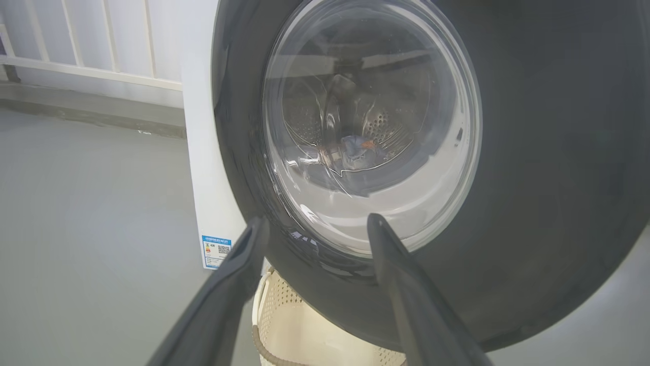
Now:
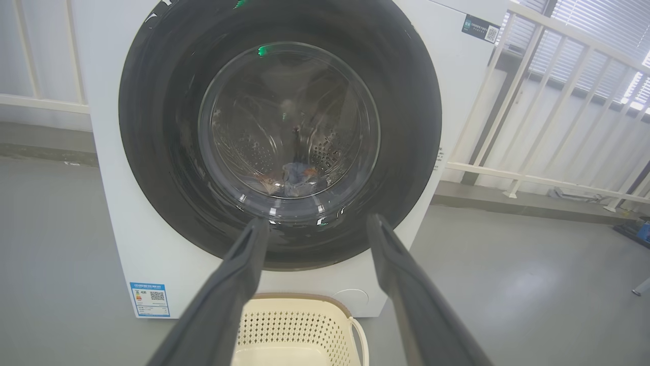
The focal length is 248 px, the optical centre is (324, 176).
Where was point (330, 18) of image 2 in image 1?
out of view
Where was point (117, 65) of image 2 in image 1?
[207, 34]
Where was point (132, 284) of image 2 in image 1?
[203, 237]
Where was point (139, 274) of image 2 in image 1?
[210, 229]
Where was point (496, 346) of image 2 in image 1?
[545, 340]
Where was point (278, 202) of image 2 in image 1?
[337, 173]
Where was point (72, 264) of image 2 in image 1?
[149, 218]
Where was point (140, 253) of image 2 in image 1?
[213, 210]
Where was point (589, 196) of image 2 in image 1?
out of view
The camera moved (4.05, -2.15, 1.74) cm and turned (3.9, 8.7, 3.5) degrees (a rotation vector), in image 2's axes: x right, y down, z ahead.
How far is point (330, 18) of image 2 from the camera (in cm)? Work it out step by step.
In image 1: out of view, so can't triangulate
Depth ≈ 30.4 cm
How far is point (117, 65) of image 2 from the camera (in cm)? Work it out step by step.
In image 1: (207, 34)
Lens distortion: too large to triangulate
Depth ≈ 30.5 cm
